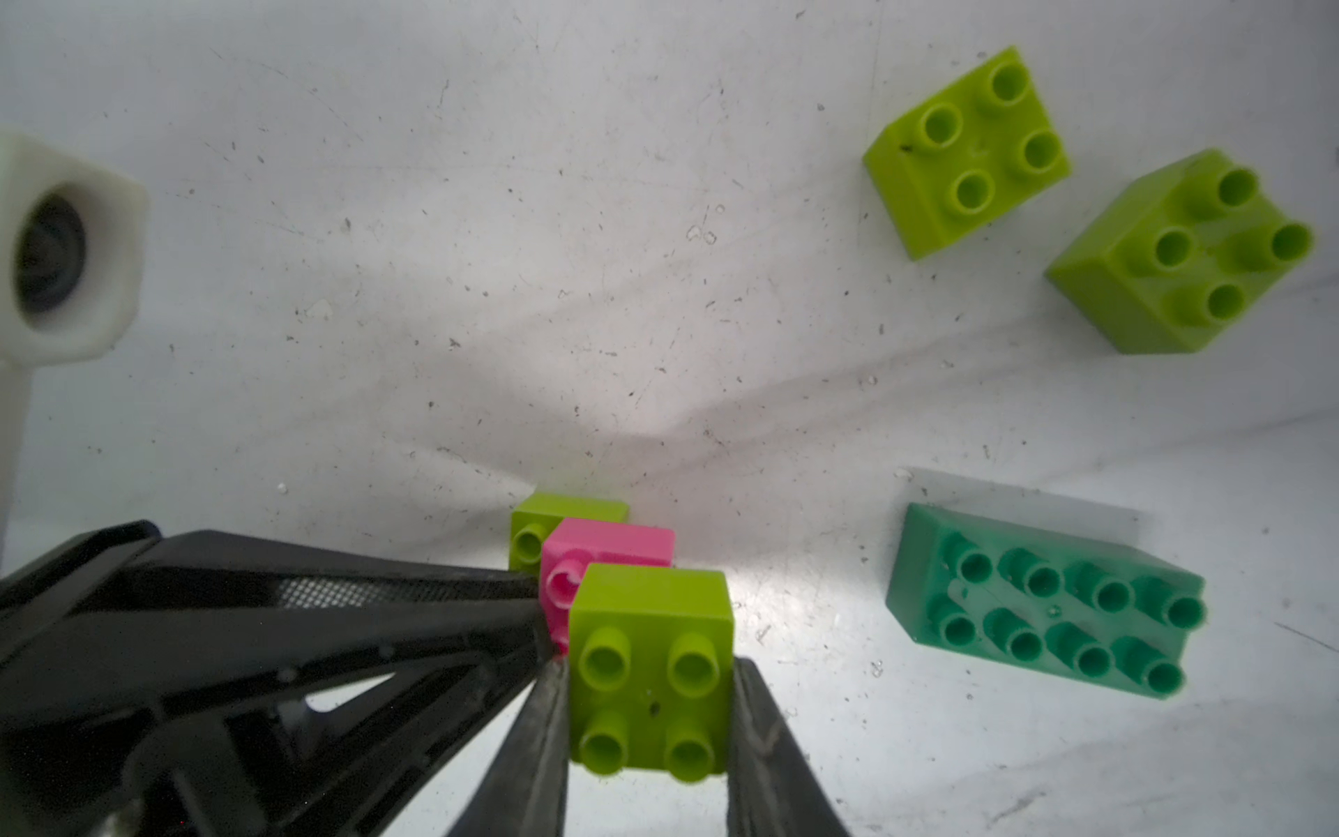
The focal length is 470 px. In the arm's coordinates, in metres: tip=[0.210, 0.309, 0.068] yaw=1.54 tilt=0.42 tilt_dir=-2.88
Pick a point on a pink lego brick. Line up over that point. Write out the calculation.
Pink lego brick: pixel (583, 542)
Where the gripper would land: (658, 685)
Error right in the image ~ -0.022 m
Error up in the image ~ 0.020 m
Image right, in the arm's axes = (cos(yaw), sin(yaw)) = (cos(1.54), sin(1.54)) = (0.031, 1.000)
Image up, in the arm's axes = (-sin(yaw), cos(yaw)) = (-1.000, 0.031)
Move = error right * image right + error up * image up = -0.022 * (0.031, 1.000) + 0.020 * (-1.000, 0.031) = (-0.021, -0.021) m
New position = tip + move = (0.210, 0.309) + (-0.021, -0.021) = (0.189, 0.288) m
Distance to move = sqrt((-0.021)**2 + (-0.021)**2) = 0.030 m
Lined up already (within 0.02 m)? 0.030 >= 0.02, so no
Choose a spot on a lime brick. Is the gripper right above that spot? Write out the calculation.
Lime brick: pixel (653, 617)
Where the gripper would land: (658, 685)
Error right in the image ~ 0.000 m
Error up in the image ~ 0.016 m
Image right, in the arm's axes = (cos(yaw), sin(yaw)) = (cos(1.54), sin(1.54)) = (0.031, 1.000)
Image up, in the arm's axes = (-sin(yaw), cos(yaw)) = (-1.000, 0.031)
Move = error right * image right + error up * image up = 0.000 * (0.031, 1.000) + 0.016 * (-1.000, 0.031) = (-0.016, 0.000) m
New position = tip + move = (0.210, 0.309) + (-0.016, 0.000) = (0.194, 0.309) m
Distance to move = sqrt((-0.016)**2 + 0.000**2) = 0.016 m
Lined up (within 0.02 m)? 0.016 < 0.02, so yes
